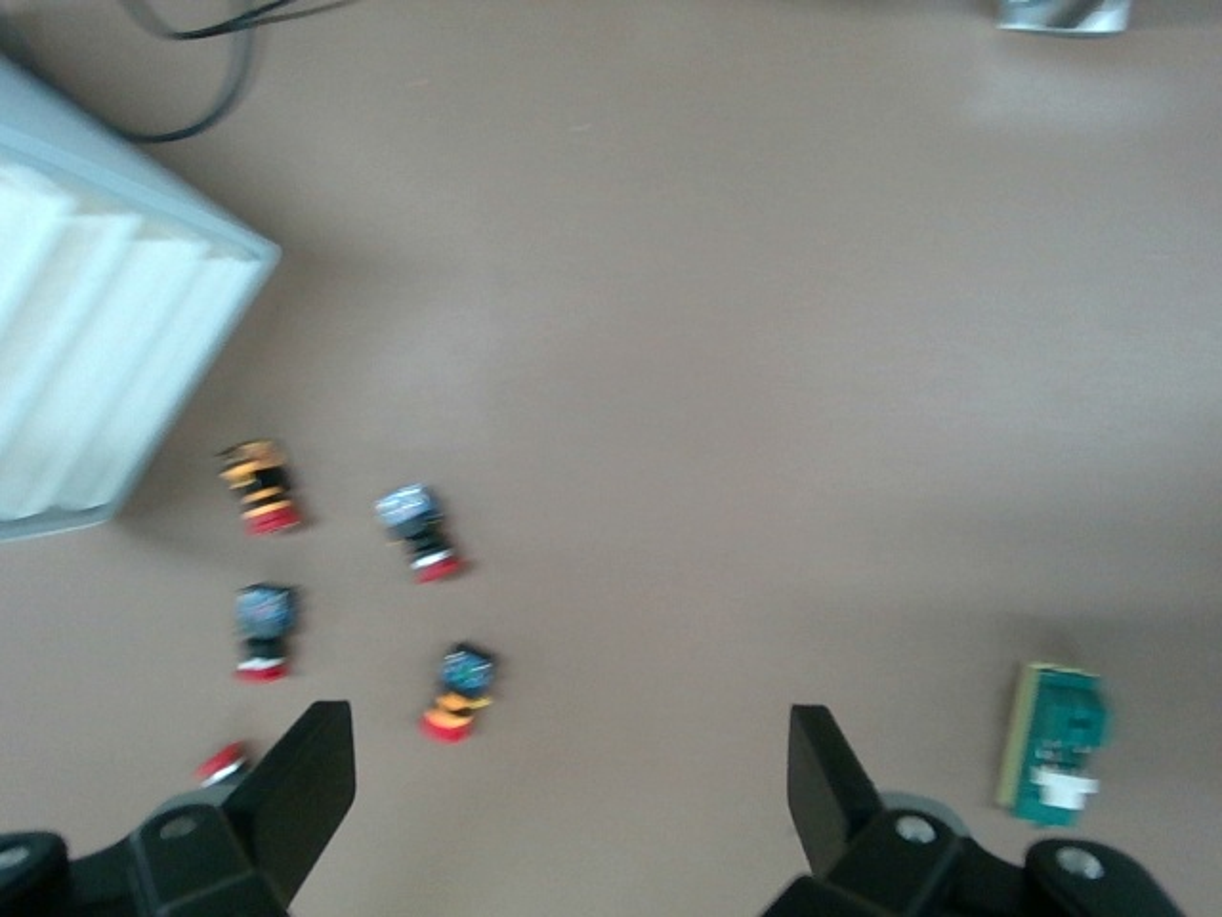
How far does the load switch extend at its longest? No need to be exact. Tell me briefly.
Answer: A ruler laid along the load switch would read about 0.12 m.
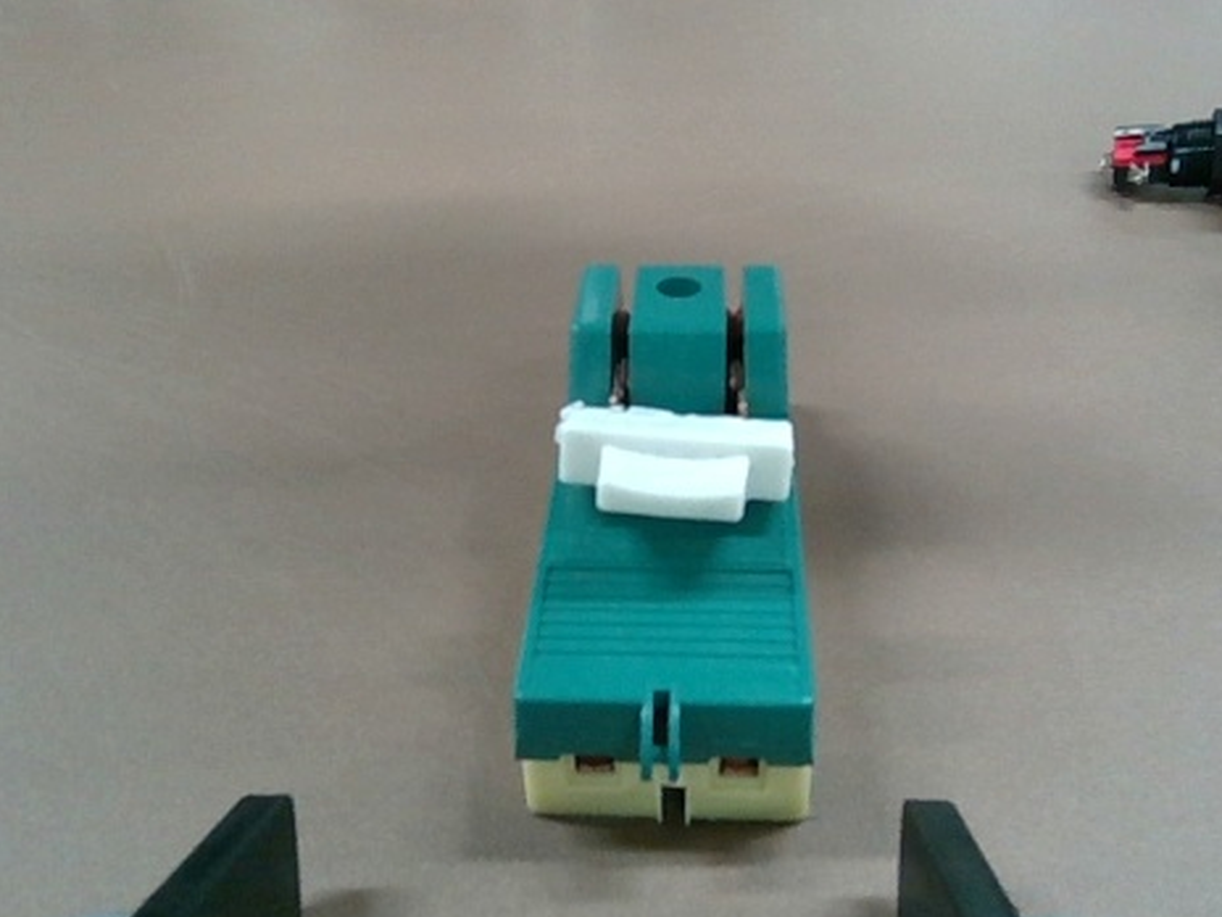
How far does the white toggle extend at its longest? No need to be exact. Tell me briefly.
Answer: A ruler laid along the white toggle would read about 0.04 m.
